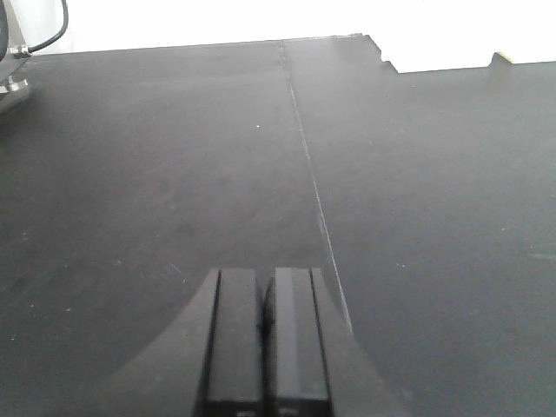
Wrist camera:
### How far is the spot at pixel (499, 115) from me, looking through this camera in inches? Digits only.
19.0

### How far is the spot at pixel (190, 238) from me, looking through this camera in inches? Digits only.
13.5

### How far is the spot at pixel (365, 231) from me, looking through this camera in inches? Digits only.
13.3

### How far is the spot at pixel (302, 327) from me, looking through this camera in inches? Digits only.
3.5

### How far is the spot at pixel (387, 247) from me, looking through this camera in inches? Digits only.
12.6

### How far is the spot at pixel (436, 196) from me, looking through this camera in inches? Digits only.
14.5

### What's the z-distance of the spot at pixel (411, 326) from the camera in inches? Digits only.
10.3

